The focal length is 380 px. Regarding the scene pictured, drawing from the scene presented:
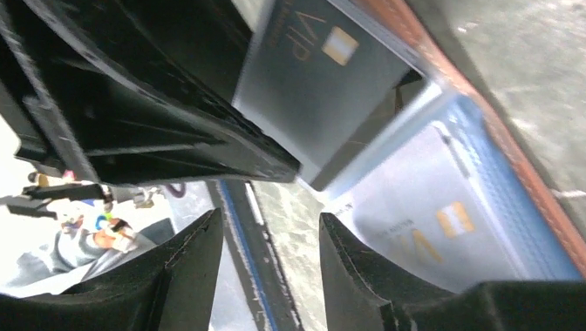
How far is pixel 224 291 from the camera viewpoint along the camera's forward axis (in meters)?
0.49

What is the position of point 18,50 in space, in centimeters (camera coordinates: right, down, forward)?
(-6.8, -2.8, 9.2)

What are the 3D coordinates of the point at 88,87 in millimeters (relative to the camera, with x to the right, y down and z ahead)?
(-65, -25, 119)

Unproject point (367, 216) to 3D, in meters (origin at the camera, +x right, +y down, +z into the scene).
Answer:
(0.032, 0.022, 0.166)

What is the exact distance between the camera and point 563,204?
0.310 ft

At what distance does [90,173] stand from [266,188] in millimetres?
139

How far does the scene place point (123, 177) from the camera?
5.82 inches

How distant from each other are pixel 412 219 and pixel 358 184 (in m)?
0.03

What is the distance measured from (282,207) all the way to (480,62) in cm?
16.7

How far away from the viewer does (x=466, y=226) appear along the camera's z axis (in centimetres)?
12.2

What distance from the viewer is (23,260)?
3.344ft

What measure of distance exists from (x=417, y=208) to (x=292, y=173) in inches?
1.95

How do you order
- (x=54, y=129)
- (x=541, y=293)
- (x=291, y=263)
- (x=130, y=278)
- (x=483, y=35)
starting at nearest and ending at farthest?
(x=541, y=293)
(x=130, y=278)
(x=483, y=35)
(x=54, y=129)
(x=291, y=263)

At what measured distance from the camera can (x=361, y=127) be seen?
0.14m

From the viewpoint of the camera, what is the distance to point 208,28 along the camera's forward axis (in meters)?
0.14

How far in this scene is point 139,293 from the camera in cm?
6.8

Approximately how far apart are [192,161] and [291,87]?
0.05 metres

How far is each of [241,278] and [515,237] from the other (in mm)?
308

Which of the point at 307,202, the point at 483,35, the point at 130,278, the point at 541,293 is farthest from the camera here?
the point at 307,202

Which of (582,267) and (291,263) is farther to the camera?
(291,263)

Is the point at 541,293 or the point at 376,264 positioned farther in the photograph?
the point at 376,264

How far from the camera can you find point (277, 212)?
26.1cm

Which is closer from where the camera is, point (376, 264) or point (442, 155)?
point (376, 264)
